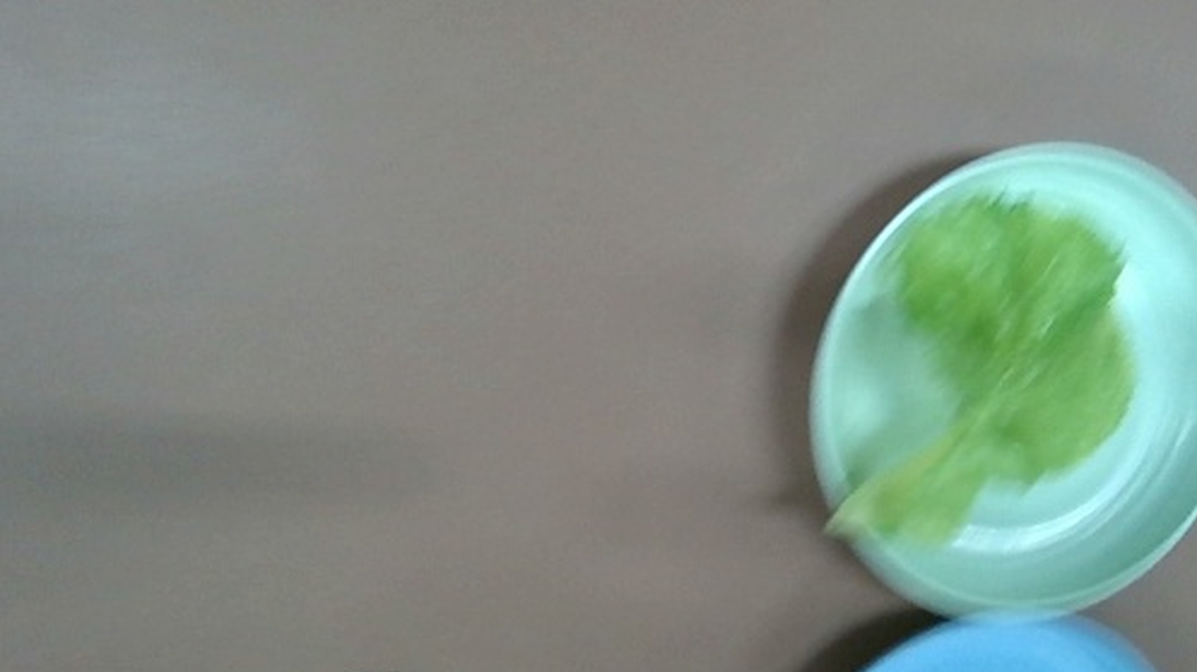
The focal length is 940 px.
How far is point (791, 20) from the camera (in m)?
0.366
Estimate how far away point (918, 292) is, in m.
0.383
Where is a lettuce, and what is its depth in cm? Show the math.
Position in the image: (1000, 283)
Edges: (972, 505), (1031, 207)
Size in pixels = sqrt((1031 - 972)^2 + (505 - 207)^2) = 304 px
Physical size ≈ 12.8 cm
Depth = focal length * physical size / size in pixels = 940 * 12.8 / 304 = 39.6 cm
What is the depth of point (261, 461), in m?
0.351
